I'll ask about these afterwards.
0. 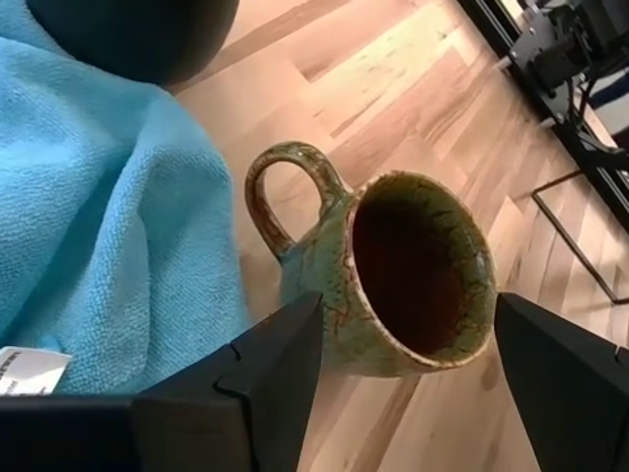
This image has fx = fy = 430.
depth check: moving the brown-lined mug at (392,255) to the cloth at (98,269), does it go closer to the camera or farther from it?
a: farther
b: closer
b
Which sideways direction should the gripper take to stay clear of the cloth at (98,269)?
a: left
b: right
b
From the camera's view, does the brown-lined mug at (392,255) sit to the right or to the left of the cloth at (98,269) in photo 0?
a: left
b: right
b
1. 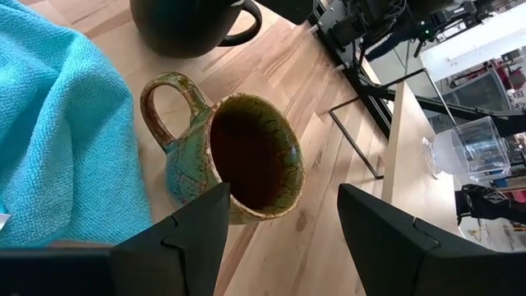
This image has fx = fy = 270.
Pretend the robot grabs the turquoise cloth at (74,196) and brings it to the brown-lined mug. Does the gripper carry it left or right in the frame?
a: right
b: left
a
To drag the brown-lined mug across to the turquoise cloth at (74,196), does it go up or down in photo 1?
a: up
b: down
b
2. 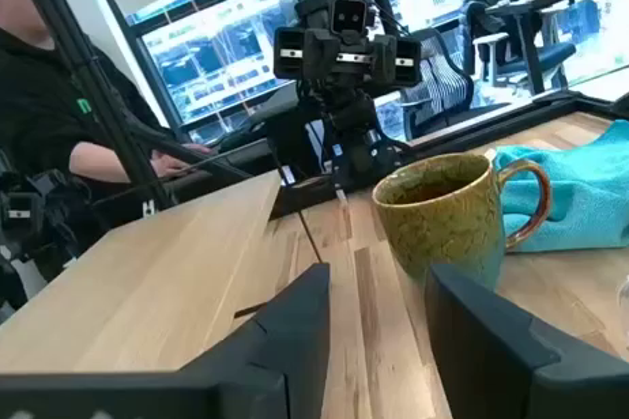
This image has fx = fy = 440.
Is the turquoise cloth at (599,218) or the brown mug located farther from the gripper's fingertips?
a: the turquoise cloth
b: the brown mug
a
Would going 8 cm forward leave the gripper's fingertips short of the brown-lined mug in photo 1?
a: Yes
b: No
a
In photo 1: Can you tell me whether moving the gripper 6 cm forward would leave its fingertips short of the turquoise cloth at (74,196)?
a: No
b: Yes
b
